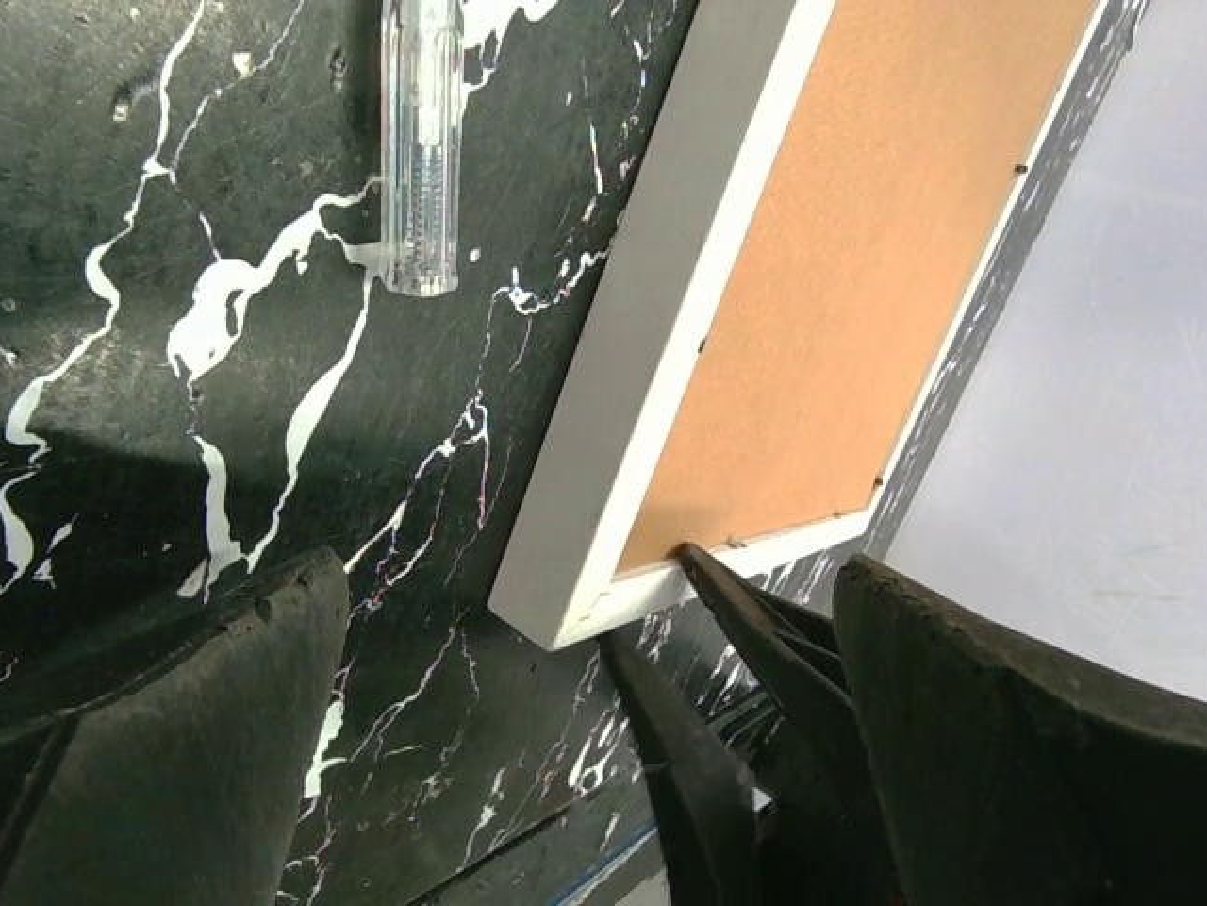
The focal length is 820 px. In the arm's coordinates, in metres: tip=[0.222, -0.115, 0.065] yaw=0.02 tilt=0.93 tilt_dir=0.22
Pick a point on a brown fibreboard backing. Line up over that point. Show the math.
Brown fibreboard backing: at (934, 76)
Spot straight below the gripper: (391, 444)
Gap right in the picture ~ 0.250 m
Gap up in the picture ~ 0.023 m
Picture right, in the arm's axes = (cos(yaw), sin(yaw)) = (cos(0.02), sin(0.02)) = (1.000, 0.020)
Picture up, in the arm's axes = (-sin(yaw), cos(yaw)) = (-0.020, 1.000)
Move = gap right * picture right + gap up * picture up = 0.250 * (1.000, 0.020) + 0.023 * (-0.020, 1.000) = (0.250, 0.028) m
Target = tip + move = (0.222, -0.115) + (0.250, 0.028) = (0.472, -0.087) m
Length of the move = sqrt(0.250**2 + 0.028**2) = 0.252 m
Lined up before moving (within 0.02 m)? 0.252 >= 0.02, so no
